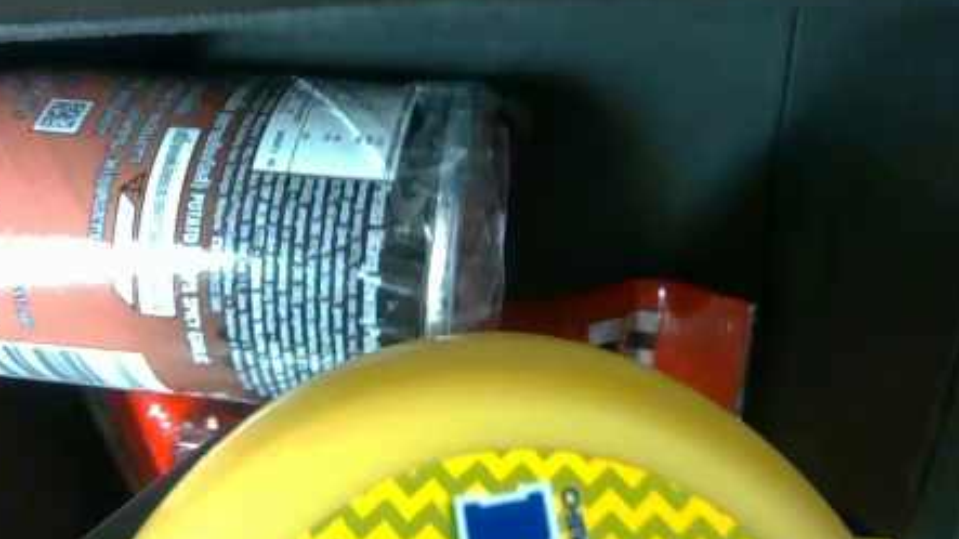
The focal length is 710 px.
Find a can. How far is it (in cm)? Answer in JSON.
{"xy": [189, 234], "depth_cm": 11.3}
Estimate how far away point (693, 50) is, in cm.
15.4
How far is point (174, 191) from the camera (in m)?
0.115
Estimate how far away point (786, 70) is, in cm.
15.4
